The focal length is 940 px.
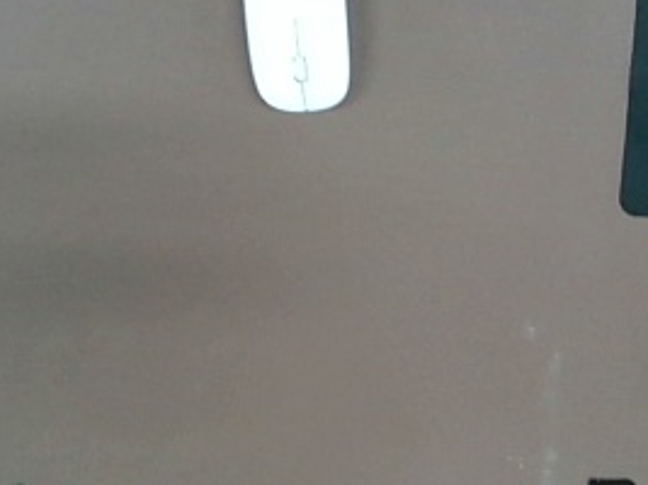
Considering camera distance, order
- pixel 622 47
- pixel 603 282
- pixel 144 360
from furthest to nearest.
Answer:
pixel 144 360, pixel 603 282, pixel 622 47

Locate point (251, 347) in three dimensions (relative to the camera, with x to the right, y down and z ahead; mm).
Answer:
(-46, 66, 615)

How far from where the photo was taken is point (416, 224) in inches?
22.89

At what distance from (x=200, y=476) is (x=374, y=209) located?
217 millimetres

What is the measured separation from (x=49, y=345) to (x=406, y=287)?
23.4 centimetres

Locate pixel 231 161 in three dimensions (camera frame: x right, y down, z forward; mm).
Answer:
(-56, -51, 580)

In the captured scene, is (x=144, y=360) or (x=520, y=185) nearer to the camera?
(x=520, y=185)

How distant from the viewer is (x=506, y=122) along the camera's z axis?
0.558 meters

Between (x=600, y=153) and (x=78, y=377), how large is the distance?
14.24 inches

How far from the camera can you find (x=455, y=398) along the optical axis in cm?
61.3

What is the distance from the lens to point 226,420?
24.87 inches

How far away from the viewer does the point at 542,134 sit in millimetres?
558

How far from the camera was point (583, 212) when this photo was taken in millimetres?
570

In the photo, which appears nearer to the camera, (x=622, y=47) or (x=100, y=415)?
(x=622, y=47)

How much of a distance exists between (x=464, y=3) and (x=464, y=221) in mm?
133

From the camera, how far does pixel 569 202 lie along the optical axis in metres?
0.569

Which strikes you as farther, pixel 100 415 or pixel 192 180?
pixel 100 415

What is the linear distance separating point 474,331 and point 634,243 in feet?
0.372

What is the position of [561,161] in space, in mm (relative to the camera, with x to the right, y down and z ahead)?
(144, -49, 562)

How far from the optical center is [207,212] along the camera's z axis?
59.1 cm

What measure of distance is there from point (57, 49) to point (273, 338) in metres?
0.224

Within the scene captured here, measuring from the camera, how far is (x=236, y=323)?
61.1 centimetres

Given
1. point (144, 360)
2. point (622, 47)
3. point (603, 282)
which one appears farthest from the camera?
point (144, 360)
